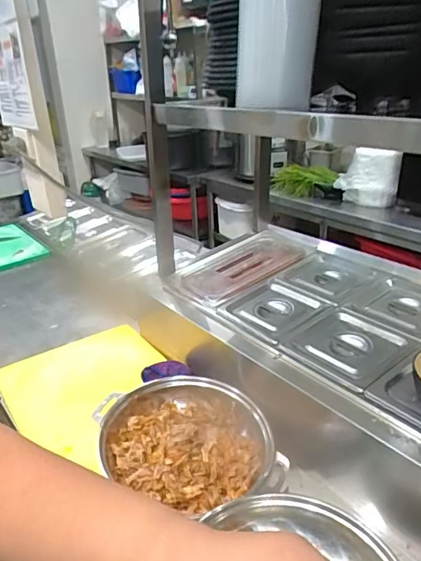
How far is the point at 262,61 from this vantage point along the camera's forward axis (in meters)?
0.764

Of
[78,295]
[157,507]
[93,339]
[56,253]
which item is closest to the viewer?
[157,507]

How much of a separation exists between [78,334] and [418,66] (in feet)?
3.071

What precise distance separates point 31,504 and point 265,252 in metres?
0.976

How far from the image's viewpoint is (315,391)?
762 mm

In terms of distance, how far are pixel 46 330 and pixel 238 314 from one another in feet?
2.012

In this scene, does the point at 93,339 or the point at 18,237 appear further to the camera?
the point at 18,237

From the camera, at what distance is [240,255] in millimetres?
1194

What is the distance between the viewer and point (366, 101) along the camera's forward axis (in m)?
0.797

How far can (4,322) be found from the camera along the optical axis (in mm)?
1348

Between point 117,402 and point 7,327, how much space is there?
64.1cm

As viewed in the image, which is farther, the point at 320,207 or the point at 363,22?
the point at 320,207

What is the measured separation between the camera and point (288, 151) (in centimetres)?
274.0

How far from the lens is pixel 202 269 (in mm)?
1152

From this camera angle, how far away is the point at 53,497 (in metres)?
0.283

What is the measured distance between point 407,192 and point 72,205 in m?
1.557

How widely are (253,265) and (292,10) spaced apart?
1.806 feet

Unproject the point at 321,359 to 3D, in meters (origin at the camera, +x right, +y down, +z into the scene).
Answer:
(0.189, 0.136, 0.798)

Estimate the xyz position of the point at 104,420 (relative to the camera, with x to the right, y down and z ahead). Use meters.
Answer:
(-0.189, 0.248, 0.801)

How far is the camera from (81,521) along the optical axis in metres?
0.273

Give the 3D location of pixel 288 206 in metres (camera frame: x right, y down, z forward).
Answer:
(0.431, -0.405, 2.678)

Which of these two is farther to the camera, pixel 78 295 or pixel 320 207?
pixel 320 207

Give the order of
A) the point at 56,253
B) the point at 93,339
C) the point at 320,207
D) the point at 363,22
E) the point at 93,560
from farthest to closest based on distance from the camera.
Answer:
1. the point at 320,207
2. the point at 56,253
3. the point at 93,339
4. the point at 363,22
5. the point at 93,560
